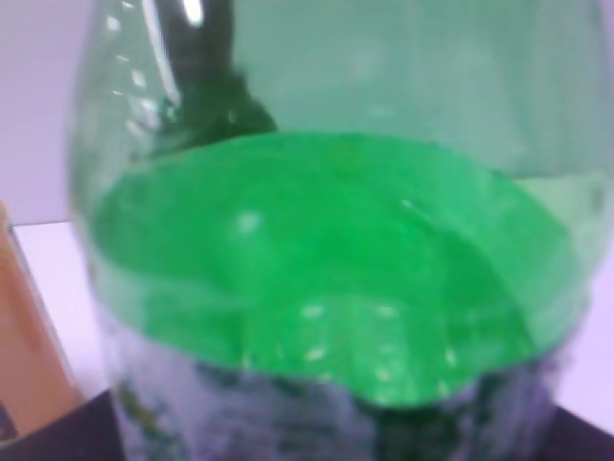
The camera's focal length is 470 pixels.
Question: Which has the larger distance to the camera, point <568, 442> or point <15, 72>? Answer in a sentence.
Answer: In terms of distance to the camera, between point <568, 442> and point <15, 72> the larger belongs to point <15, 72>.

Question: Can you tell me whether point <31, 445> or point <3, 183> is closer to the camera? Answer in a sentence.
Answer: Of point <31, 445> and point <3, 183>, nearest the camera position is point <31, 445>.

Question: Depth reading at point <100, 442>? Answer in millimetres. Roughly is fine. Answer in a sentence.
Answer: The camera is separated from point <100, 442> by 64 mm.

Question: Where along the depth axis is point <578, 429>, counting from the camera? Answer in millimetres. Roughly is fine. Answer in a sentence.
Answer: The distance from the camera to point <578, 429> is 69 mm.

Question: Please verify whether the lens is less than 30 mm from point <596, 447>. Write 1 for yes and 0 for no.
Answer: 0

